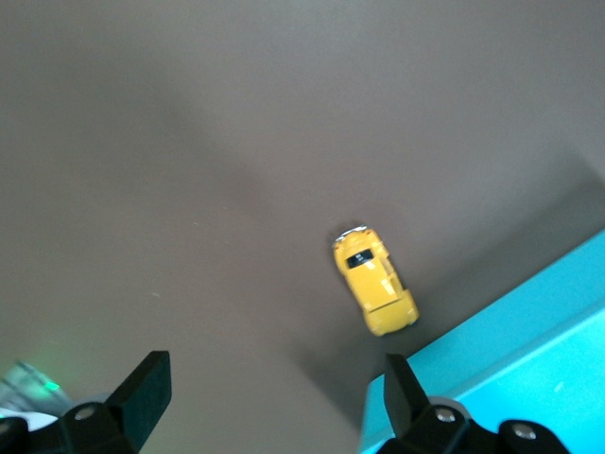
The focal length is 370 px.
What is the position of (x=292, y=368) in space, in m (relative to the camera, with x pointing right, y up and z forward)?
(-0.013, -0.152, 0.396)

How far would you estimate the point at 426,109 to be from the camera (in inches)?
12.66

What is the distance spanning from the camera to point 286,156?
34.8cm

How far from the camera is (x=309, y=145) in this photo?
0.343 metres

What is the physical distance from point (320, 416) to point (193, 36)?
411 millimetres

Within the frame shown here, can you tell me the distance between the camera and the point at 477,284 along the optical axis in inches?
13.70

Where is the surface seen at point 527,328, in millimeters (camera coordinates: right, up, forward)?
(164, -74, 266)

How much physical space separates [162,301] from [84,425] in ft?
1.043

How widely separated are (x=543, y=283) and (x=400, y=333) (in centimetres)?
13.6

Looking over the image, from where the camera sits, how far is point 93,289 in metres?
0.412

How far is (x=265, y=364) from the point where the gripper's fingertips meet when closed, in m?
0.254

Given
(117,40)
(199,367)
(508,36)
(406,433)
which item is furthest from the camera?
(199,367)

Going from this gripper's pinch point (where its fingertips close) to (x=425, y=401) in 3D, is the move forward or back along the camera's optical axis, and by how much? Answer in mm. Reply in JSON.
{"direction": "back", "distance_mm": 49}

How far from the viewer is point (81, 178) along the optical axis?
0.384 meters

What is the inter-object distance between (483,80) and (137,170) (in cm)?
33.7

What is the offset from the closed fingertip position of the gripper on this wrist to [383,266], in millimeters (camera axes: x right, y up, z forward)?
(82, 25, 169)

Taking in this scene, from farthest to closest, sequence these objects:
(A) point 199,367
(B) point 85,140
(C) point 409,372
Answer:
1. (A) point 199,367
2. (B) point 85,140
3. (C) point 409,372

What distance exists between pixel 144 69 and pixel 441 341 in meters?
0.389

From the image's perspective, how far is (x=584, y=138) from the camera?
308 millimetres

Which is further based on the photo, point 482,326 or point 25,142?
point 25,142

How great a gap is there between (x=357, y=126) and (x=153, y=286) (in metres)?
0.273

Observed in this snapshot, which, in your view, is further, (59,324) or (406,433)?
(59,324)

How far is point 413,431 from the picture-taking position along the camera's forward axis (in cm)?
9.7

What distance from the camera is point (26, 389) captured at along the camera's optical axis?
0.459 meters

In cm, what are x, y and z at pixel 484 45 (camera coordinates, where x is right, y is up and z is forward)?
(15.1, 15.3, 30.5)

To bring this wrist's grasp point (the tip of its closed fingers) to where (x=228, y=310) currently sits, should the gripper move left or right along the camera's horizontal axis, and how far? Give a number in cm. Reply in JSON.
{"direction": "left", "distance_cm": 7.1}

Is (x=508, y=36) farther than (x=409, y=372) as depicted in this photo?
Yes
